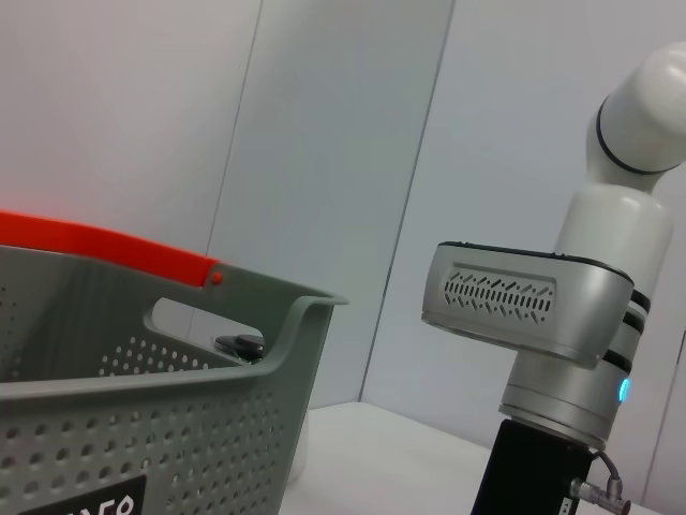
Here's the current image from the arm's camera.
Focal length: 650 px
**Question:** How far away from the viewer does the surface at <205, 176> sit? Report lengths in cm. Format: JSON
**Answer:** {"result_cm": 61.6}

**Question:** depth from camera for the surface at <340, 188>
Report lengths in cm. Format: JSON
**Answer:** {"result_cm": 80.8}

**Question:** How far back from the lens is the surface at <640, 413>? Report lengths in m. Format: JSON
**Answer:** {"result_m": 0.811}

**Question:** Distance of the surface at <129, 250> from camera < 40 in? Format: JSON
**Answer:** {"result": true}

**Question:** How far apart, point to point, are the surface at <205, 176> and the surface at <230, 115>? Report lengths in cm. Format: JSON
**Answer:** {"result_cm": 6.5}

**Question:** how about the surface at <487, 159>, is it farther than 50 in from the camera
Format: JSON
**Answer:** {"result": false}

